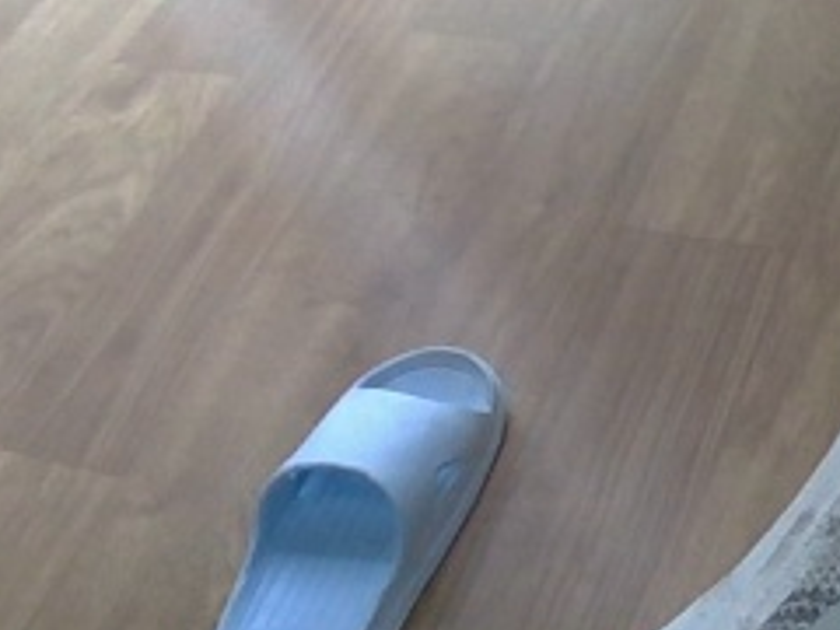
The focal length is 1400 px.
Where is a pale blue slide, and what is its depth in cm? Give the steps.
Pixel: (365, 505)
Edges: (264, 498), (421, 590)
Size in the image = √((421 − 264)² + (590 − 498)²) = 182 px
Real size ≈ 9.1 cm
Depth = focal length × real size / size in the image = 1400 × 9.1 / 182 = 70.0 cm
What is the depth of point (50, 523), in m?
0.754
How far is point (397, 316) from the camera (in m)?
0.808
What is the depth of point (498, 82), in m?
0.929
